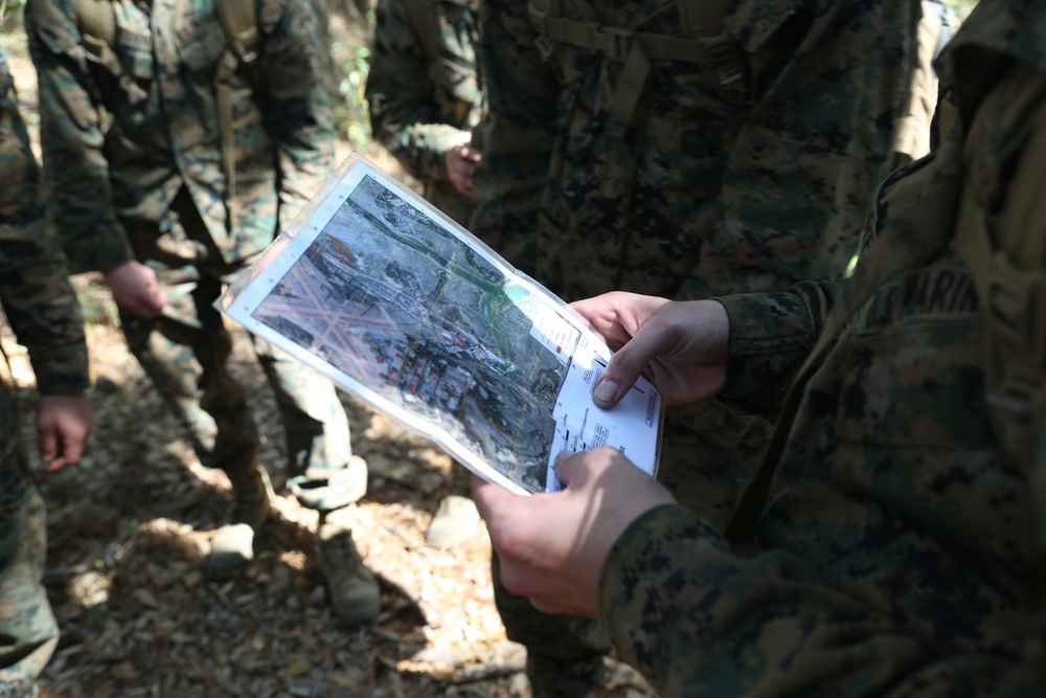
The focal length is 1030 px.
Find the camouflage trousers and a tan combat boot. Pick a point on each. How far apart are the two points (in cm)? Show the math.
Camouflage trousers: at (221, 393), depth ≈ 231.2 cm
Tan combat boot: at (346, 571), depth ≈ 220.6 cm
Gap across the image ≈ 48.1 cm
Depth gap = 231.2 − 220.6 = 10.6 cm
Total distance = √(gap across the image² + depth gap²) = √(48.1² + 10.6²) = 49.3 cm
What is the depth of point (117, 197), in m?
2.151
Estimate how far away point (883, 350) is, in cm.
88.2
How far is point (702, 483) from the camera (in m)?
1.659
